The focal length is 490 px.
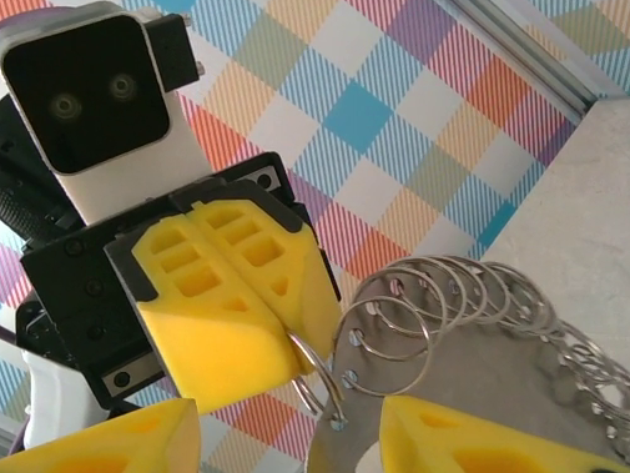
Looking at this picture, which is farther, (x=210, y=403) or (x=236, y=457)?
(x=236, y=457)

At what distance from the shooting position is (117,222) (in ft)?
0.530

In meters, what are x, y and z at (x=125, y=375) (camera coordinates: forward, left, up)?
(0.174, 0.069, -0.051)

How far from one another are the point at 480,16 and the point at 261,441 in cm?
81.0

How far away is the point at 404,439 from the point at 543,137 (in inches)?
36.01

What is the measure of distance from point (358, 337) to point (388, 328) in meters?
0.010

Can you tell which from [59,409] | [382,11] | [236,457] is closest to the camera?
[59,409]

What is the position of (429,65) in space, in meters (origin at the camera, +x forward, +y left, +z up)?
(0.810, -0.185, 0.278)

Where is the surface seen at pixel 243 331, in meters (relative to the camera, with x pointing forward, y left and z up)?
(0.108, 0.016, -0.021)

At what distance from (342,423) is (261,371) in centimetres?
2.2

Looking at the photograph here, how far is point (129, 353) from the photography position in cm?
17.2

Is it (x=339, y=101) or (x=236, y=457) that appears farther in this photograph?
(x=236, y=457)

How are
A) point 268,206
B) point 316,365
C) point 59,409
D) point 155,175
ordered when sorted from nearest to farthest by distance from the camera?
point 316,365 → point 268,206 → point 155,175 → point 59,409

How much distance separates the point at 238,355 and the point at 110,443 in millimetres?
42

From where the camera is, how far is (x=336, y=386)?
4.32 inches

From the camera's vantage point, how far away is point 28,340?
27.4 cm

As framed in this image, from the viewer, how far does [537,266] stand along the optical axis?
71.1 cm

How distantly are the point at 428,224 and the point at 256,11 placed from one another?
447 mm

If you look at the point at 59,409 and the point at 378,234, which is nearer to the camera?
the point at 59,409

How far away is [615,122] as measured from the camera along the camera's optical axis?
0.748 metres

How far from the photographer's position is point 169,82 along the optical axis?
6.44 inches

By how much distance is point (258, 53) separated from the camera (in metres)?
0.750

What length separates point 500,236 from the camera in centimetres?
81.5
